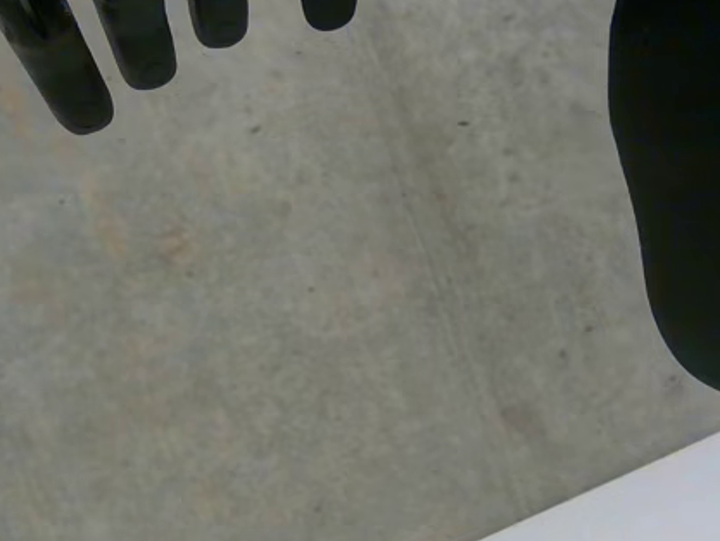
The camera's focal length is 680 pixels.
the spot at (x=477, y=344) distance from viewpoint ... 72.8 centimeters
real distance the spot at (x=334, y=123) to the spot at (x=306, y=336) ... 22.0 centimeters
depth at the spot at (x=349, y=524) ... 70.5 centimeters
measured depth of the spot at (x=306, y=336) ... 69.6 centimeters
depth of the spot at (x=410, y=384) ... 71.5 centimeters
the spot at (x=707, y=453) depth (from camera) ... 73.8 centimeters
